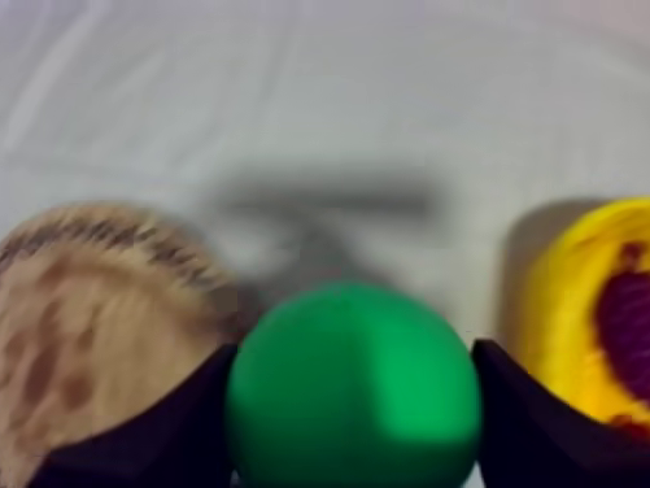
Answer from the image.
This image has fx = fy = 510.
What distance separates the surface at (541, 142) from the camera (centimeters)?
37.1 cm.
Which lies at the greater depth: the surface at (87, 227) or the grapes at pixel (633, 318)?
The surface at (87, 227).
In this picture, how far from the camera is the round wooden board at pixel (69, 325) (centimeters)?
I'd say 35.8 cm.
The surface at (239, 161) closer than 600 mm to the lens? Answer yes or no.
yes
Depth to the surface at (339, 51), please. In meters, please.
About 0.383 m.
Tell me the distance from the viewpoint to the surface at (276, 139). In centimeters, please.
37.5 cm from the camera.
